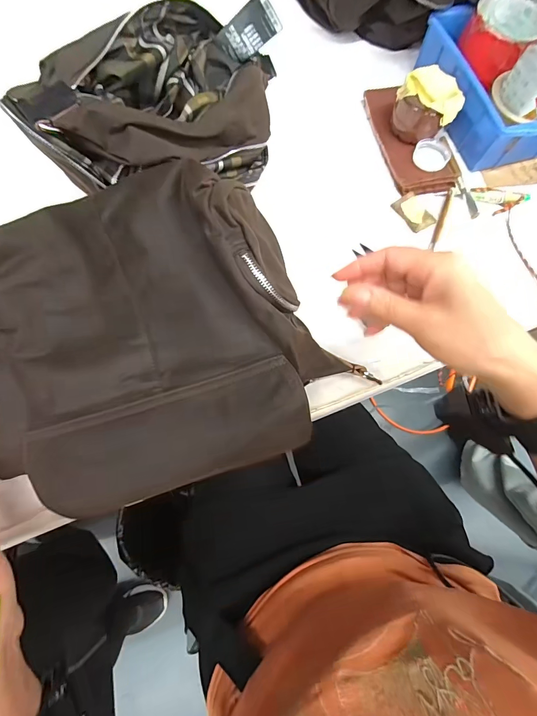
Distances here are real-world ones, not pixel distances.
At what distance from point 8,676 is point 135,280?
0.285 m

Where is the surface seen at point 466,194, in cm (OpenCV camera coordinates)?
(23.0, -19.0, 39.0)

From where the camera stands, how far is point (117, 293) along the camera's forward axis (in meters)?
0.299

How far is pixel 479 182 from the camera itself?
407mm

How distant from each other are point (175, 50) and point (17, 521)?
1.553ft

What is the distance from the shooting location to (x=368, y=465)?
456 millimetres

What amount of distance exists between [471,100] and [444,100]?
0.043m

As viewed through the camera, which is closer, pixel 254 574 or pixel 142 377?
pixel 142 377

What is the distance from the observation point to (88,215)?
286 millimetres

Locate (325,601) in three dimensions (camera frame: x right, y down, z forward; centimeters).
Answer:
(5.2, 22.2, 30.7)

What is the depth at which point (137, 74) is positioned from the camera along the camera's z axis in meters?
0.311

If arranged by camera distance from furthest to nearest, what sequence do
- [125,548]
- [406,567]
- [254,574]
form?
[125,548] → [254,574] → [406,567]

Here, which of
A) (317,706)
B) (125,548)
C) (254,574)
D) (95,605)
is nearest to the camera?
(317,706)

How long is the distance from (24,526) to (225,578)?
0.777 ft

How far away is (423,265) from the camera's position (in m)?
0.226

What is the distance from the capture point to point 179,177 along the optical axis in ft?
0.924

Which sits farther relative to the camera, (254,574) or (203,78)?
(254,574)

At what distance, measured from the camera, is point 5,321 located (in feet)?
0.855

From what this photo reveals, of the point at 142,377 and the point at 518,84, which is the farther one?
the point at 518,84

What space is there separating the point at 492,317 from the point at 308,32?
509mm

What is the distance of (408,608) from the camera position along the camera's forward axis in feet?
0.830

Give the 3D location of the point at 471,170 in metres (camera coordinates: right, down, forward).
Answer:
(0.246, -0.228, 0.409)

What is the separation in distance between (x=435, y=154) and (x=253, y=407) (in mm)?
366
